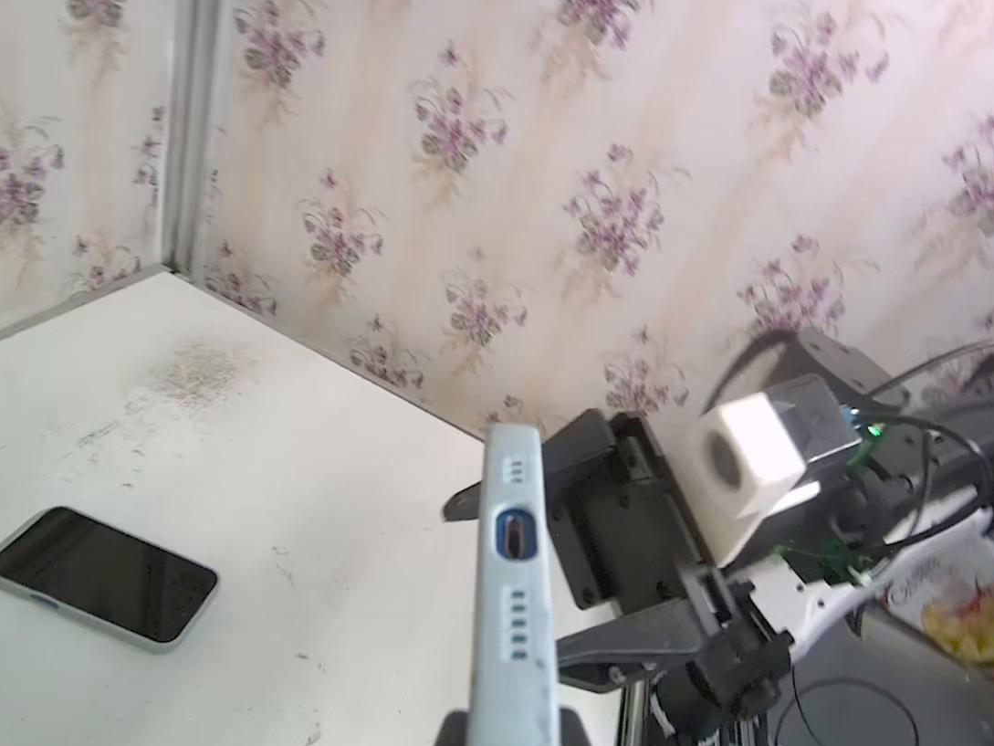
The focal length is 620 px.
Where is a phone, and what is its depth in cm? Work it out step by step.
Pixel: (78, 565)
Edges: (12, 538), (195, 615)
Span in pixels = sqrt((195 - 12)^2 + (615 - 538)^2) = 199 px
True span: about 14.8 cm
Depth = focal length * true span / span in pixels = 620 * 14.8 / 199 = 46.1 cm
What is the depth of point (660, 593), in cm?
26.1
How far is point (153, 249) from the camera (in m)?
0.841
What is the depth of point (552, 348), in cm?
82.2
